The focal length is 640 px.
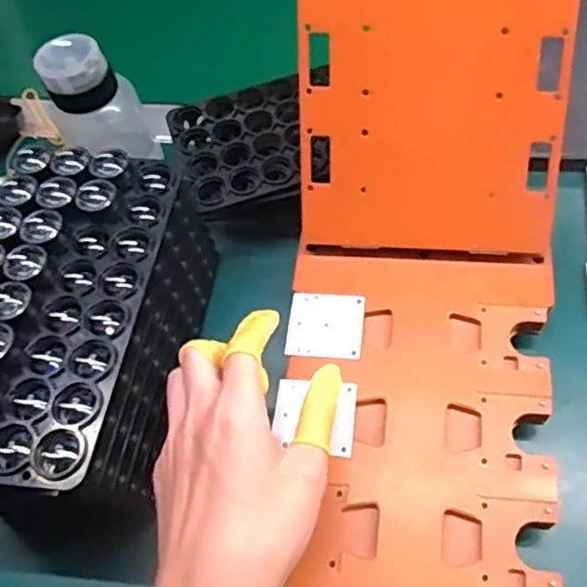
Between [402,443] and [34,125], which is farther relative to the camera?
[34,125]

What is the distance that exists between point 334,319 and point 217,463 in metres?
0.137

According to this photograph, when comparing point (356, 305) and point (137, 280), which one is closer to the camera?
point (137, 280)

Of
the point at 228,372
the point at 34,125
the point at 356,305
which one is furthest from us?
the point at 34,125

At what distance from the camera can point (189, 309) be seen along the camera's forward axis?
0.434 m

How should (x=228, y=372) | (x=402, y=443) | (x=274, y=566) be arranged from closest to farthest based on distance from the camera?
(x=274, y=566)
(x=228, y=372)
(x=402, y=443)

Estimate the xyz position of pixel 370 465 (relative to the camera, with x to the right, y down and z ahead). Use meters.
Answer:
(0.045, 0.098, 0.365)

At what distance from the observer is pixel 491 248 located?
406mm

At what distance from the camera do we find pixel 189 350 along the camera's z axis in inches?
14.03

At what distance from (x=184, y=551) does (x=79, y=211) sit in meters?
0.195

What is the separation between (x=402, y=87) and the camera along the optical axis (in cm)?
37.6

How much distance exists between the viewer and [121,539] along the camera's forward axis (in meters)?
0.396

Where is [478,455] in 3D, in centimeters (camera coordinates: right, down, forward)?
(10.6, 9.2, 35.8)

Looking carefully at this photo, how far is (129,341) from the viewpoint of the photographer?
34.7 centimetres

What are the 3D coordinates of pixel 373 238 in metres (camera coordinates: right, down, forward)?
(0.054, -0.037, 0.417)

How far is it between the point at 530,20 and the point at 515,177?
0.091m

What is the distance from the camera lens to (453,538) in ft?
1.113

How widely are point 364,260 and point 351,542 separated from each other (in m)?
0.176

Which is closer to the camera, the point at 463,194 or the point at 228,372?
the point at 228,372

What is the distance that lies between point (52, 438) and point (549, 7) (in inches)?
13.61

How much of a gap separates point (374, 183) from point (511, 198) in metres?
0.087

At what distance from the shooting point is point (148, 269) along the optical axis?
14.30 inches

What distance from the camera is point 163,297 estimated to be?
0.391 meters
